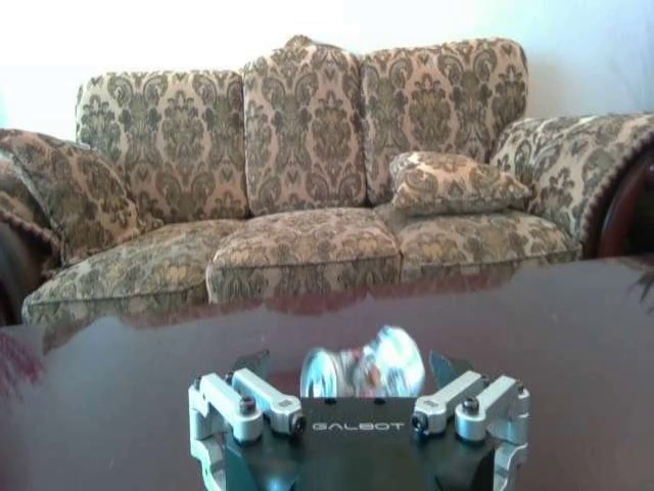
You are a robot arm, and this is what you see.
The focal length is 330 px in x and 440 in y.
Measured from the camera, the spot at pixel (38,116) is 174.1 centimeters away.
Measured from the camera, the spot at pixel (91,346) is 51.5 centimeters away.
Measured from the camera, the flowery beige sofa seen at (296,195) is 146.3 centimeters away.
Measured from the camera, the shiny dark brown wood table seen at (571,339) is 42.4 centimeters away.
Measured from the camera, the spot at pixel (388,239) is 98.3 centimeters away.
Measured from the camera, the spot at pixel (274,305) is 58.3 centimeters away.
